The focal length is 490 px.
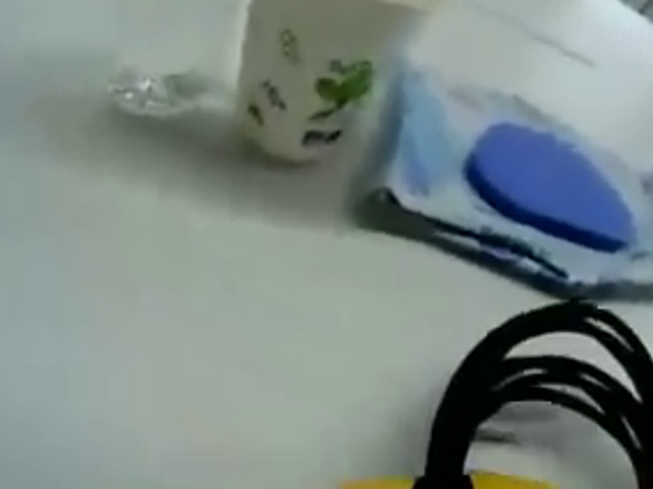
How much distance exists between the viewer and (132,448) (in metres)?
0.12

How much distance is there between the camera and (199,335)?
0.476 feet

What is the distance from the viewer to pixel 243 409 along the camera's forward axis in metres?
0.14

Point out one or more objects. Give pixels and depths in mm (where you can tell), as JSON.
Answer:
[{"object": "cable", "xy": [561, 418]}, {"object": "cup", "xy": [317, 38], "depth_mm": 150}]

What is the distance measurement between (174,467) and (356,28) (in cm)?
14.1

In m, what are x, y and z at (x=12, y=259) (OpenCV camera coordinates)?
(-0.106, 0.003, 0.139)

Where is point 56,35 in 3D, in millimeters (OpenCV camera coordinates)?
(-147, -108, 212)

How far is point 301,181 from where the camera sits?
0.20m

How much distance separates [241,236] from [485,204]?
0.11m

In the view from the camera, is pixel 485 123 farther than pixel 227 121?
Yes

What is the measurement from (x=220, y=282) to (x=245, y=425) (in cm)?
4.8

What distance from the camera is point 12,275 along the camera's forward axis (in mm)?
136

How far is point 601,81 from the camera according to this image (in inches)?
16.23

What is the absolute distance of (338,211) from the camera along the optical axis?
0.19m

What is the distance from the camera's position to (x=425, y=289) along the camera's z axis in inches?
7.16

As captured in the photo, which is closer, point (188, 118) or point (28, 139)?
point (28, 139)

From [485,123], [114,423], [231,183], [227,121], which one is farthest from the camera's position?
[485,123]

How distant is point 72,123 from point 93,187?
3.9 centimetres
